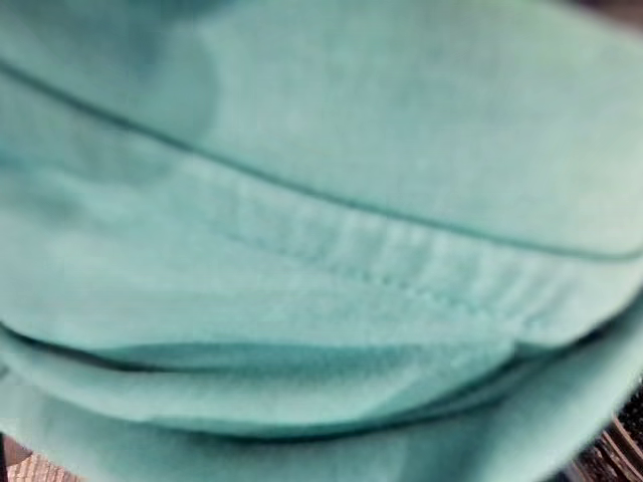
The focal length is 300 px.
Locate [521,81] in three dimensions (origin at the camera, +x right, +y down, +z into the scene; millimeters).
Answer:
(35, -30, 55)

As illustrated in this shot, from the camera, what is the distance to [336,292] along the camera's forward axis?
0.071 m

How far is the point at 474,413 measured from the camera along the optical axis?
71mm

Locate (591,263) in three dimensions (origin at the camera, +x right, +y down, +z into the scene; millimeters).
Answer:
(56, 3, 65)

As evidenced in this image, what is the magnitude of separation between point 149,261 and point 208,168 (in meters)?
0.026

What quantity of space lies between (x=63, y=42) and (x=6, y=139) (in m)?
0.026

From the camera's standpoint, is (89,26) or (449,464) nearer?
(89,26)

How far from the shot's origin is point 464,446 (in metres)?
0.069

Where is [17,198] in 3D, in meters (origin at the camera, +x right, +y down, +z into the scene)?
(-0.073, -0.012, 0.071)

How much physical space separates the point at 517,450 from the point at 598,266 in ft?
0.144

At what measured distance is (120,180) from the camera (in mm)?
68

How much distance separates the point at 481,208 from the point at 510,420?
0.049 metres

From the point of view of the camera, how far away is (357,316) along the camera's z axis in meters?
0.071

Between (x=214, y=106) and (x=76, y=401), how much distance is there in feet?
0.266

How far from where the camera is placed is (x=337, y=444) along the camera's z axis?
0.073 metres

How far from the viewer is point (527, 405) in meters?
0.069

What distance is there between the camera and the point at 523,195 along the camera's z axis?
62 mm

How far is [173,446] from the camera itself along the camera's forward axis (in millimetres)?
77

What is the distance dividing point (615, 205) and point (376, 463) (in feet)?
0.255
